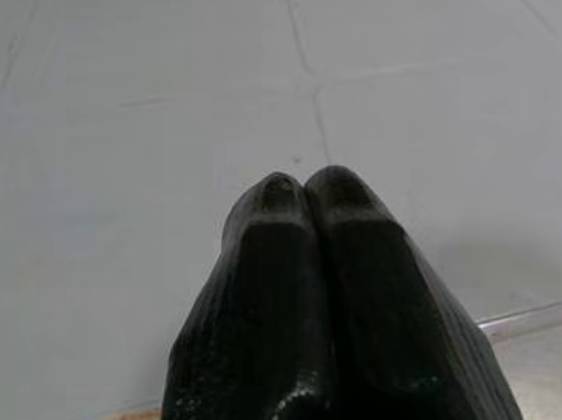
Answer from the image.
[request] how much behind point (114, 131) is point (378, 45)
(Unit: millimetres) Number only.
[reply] 46
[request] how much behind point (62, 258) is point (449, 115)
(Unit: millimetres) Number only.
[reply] 52
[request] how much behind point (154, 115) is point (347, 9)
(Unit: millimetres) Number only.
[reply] 58
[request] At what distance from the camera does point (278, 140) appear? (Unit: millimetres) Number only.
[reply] 191
